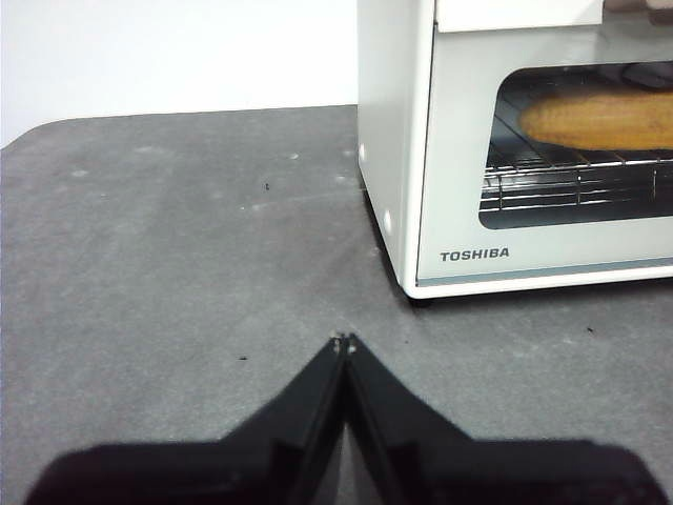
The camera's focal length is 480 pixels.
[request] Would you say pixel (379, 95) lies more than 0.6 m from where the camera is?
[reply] no
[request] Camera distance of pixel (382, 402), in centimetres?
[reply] 9.1 cm
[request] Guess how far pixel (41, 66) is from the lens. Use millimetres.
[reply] 646 mm
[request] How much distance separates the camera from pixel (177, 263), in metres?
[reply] 0.370 m
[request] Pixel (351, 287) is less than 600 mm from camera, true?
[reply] yes
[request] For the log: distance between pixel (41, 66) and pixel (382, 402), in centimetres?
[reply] 74.8 cm
